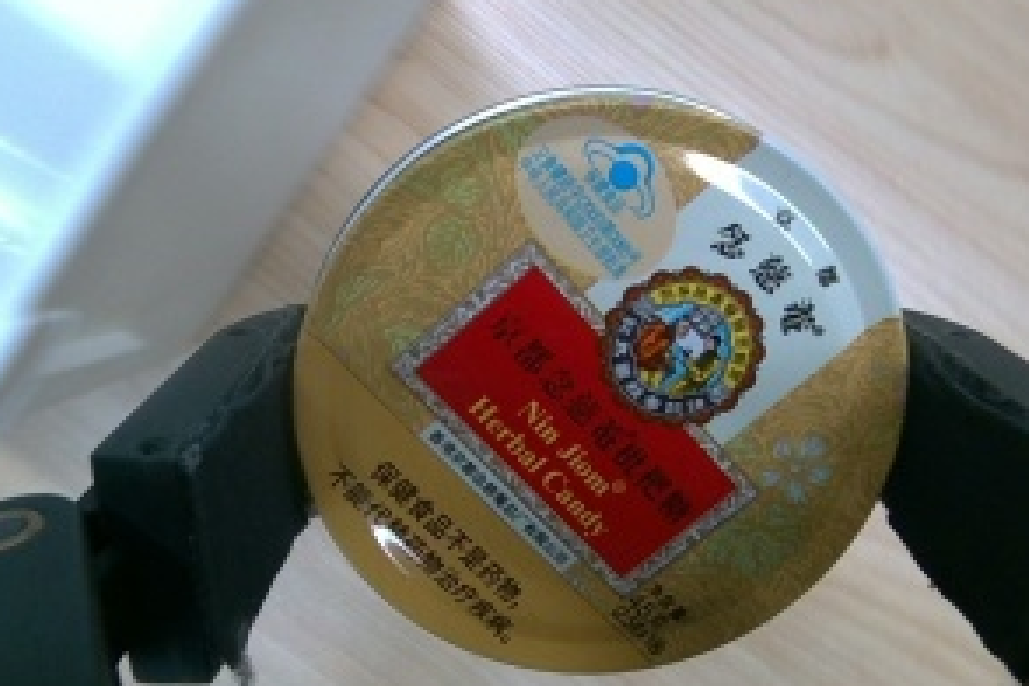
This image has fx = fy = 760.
Q: what is distance of the round gold candy tin to the camera
A: about 3.1 inches
Q: Ignore everything else; how wide is the round gold candy tin?
A: about 2.5 inches
